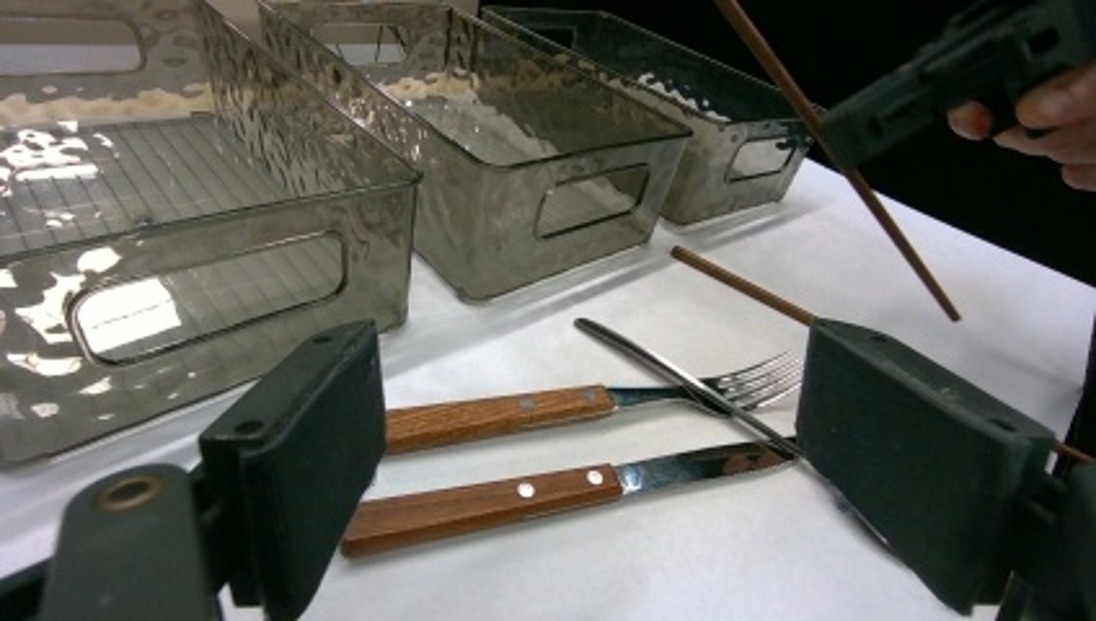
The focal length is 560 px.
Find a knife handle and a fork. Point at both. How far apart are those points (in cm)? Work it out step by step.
Knife handle: pixel (401, 521), depth ≈ 18.0 cm
Fork: pixel (432, 425), depth ≈ 21.0 cm
Offset across the image ≈ 2.5 cm
Depth offset = 21.0 - 18.0 = 3.0 cm
Straight-line distance = √(offset across the image² + depth offset²) = √(2.5² + 3.0²) = 3.9 cm
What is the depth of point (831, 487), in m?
0.237
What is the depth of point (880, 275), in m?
0.405
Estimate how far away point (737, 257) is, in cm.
38.2
